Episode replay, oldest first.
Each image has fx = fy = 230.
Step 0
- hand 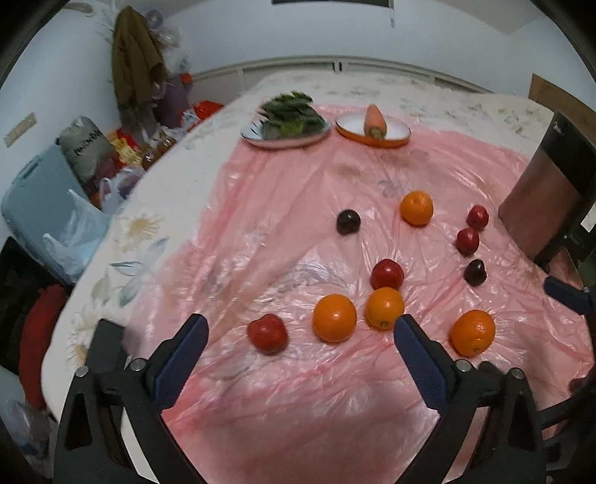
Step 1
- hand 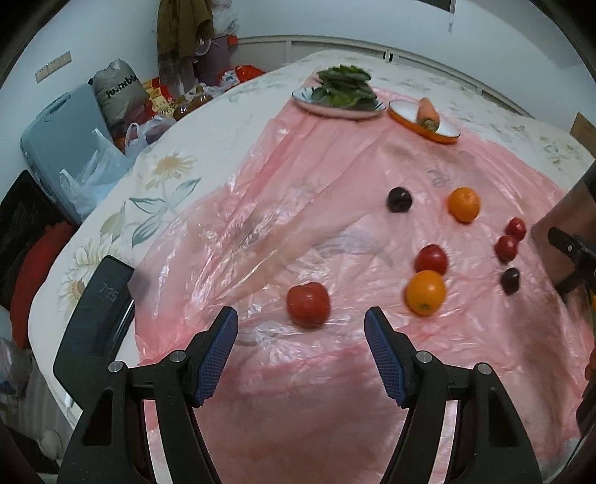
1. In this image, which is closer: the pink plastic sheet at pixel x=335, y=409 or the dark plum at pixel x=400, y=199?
pink plastic sheet
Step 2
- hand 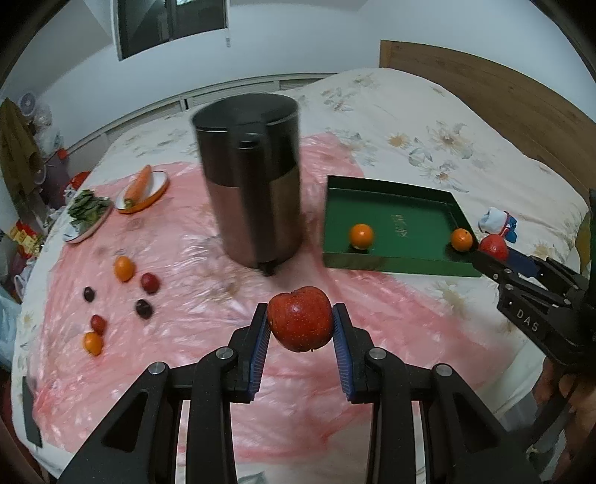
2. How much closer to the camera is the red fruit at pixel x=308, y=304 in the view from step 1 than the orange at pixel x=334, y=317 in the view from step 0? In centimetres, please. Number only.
2.4
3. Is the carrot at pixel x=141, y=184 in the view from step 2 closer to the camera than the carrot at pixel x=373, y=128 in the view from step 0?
No.
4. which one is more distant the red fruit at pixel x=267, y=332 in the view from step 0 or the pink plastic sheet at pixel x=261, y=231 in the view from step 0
pink plastic sheet
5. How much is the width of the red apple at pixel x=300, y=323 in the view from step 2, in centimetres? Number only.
3.0
